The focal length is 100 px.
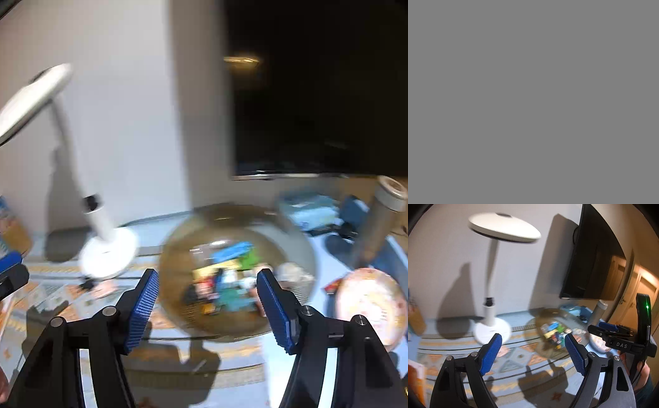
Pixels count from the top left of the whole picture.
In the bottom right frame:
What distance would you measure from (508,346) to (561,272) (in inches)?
17.30

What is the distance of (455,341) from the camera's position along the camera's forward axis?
0.902ft

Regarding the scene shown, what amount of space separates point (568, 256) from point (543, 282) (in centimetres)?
20.6

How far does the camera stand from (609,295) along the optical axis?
2.337 ft

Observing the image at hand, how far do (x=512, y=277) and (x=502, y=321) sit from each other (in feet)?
0.659

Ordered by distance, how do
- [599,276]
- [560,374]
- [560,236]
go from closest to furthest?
[560,374], [560,236], [599,276]

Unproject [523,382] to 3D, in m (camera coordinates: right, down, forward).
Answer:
(-0.026, 0.228, 0.233)

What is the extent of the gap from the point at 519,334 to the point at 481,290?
0.815 ft

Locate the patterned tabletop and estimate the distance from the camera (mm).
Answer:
(518, 362), 292 mm

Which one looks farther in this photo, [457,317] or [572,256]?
[457,317]

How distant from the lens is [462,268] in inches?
10.65

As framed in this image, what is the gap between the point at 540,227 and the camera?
295 mm

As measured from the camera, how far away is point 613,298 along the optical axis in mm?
824

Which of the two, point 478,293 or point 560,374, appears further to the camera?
point 478,293

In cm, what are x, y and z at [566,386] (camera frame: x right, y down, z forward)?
(11.5, 26.4, 23.4)

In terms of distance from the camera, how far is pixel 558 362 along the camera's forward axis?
0.321 meters

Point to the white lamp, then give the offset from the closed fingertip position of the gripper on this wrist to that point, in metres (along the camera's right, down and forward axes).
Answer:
(491, 328), offset (-0.171, 0.046, 0.242)

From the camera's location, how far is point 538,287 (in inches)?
18.60

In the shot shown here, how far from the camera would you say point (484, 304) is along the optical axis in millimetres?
333
